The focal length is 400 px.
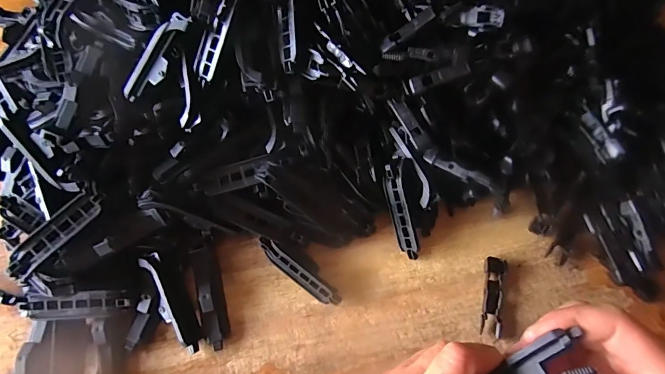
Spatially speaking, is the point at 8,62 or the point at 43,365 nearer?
the point at 43,365

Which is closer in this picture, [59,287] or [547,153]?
[59,287]

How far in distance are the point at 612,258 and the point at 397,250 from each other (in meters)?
0.152

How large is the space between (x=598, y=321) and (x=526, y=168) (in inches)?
4.59

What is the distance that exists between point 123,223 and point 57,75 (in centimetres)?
11.1

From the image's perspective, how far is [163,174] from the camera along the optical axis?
0.913ft

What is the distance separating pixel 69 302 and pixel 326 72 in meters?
0.231

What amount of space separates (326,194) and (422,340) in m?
0.122

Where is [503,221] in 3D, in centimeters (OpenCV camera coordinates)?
(13.3, 2.7, 30.9)

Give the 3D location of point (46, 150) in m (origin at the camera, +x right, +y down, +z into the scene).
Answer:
(-0.199, -0.025, 0.276)

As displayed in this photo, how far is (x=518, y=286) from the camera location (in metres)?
0.290

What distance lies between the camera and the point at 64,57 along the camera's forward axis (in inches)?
10.71

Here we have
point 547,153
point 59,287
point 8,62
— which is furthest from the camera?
point 8,62

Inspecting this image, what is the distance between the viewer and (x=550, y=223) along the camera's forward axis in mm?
295

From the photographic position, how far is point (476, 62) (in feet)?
0.844

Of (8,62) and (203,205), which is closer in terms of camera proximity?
(203,205)

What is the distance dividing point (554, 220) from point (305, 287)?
0.191 metres

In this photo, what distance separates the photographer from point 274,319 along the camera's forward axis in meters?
0.284

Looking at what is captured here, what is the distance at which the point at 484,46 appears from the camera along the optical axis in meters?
0.258

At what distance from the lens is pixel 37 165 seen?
27.2 cm

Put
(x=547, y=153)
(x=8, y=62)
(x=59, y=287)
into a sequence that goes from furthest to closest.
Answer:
(x=8, y=62) > (x=547, y=153) > (x=59, y=287)

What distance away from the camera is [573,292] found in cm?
28.6

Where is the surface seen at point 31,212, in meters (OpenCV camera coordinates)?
(-0.212, 0.018, 0.279)
